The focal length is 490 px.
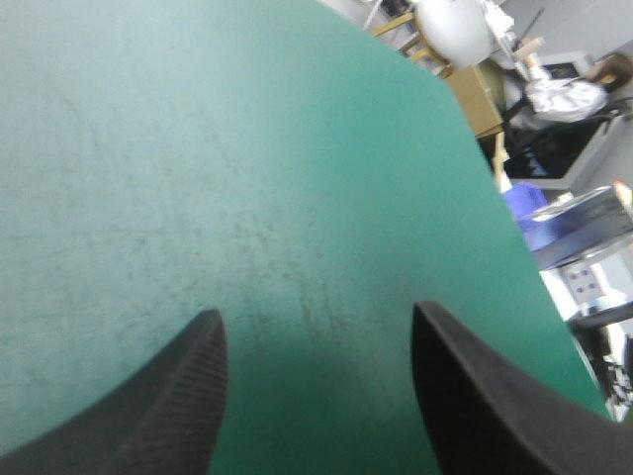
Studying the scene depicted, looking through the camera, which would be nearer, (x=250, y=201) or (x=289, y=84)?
(x=250, y=201)

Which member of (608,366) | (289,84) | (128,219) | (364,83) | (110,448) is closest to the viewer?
(110,448)

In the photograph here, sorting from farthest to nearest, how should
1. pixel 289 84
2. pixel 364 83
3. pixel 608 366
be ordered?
pixel 608 366 → pixel 364 83 → pixel 289 84

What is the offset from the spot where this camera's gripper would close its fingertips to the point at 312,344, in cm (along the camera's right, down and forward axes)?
(-0.2, 5.3, 19.3)

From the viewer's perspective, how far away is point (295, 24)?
0.56 meters

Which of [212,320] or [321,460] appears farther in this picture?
[321,460]

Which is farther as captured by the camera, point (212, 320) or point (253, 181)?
point (253, 181)

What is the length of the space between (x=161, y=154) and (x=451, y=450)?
0.25 m

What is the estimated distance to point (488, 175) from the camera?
2.925 ft

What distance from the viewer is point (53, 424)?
186mm

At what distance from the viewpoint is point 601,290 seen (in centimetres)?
197.8

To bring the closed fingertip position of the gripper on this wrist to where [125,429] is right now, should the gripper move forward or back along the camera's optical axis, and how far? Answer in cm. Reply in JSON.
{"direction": "back", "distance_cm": 5.0}

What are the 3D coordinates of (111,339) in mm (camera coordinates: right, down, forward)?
(-89, 56, 219)

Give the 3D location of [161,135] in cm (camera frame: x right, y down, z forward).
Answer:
(-9.4, -4.9, 30.5)

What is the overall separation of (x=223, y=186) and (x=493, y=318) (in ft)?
1.26

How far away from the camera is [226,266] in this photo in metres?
0.29

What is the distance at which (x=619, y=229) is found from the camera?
1739 millimetres

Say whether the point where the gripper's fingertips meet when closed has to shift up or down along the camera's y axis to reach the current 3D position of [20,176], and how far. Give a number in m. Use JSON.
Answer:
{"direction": "up", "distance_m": 0.048}

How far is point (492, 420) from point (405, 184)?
1.669 ft

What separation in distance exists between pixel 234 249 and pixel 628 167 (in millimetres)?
4258

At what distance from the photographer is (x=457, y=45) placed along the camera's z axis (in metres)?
2.15

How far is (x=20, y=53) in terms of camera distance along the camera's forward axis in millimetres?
256

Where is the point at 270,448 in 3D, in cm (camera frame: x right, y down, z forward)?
(-2.1, 12.1, 25.2)

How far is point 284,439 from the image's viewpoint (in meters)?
0.26

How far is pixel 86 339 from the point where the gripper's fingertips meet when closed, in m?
0.14

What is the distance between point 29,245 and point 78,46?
13.6cm

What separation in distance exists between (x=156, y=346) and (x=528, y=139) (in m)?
4.03
